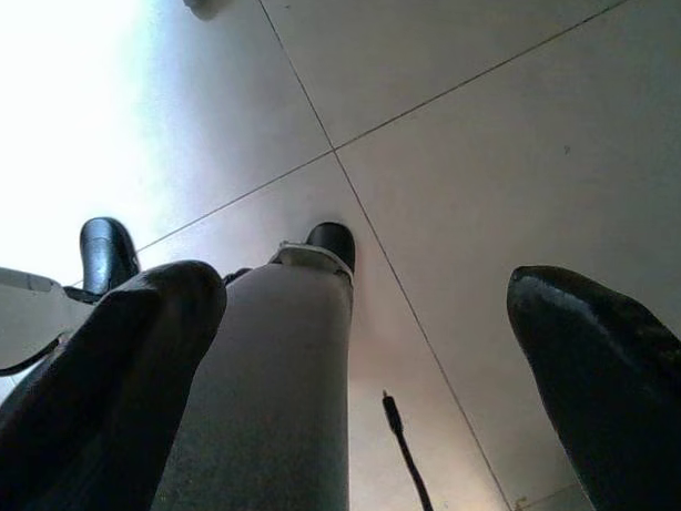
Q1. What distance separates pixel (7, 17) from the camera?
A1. roughly 578 millimetres

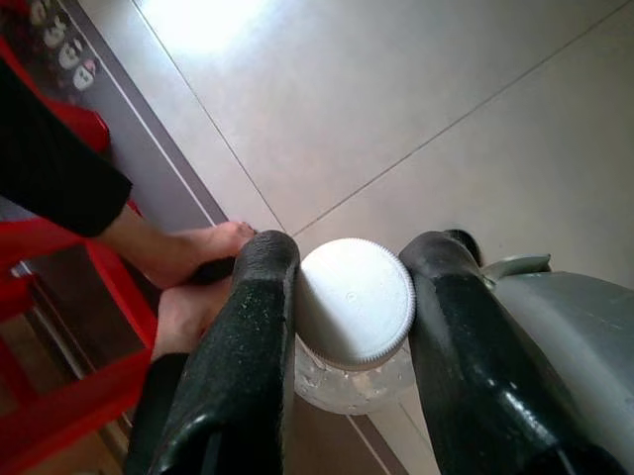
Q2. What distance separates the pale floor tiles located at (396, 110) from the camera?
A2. roughly 615 millimetres

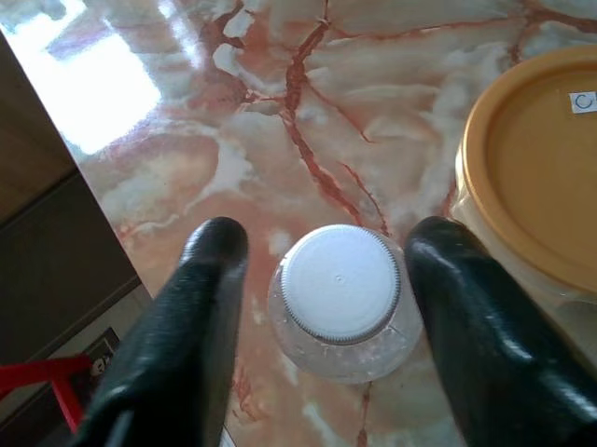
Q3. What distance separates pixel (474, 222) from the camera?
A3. roughly 180 millimetres

